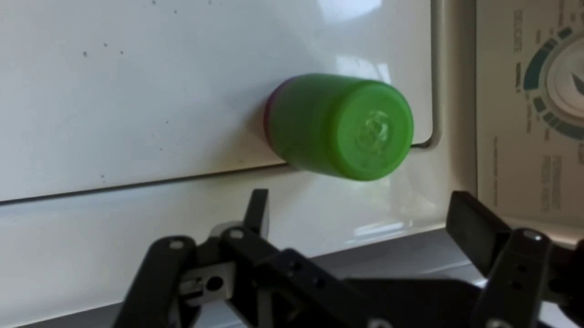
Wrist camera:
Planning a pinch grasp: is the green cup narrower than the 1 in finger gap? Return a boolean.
false
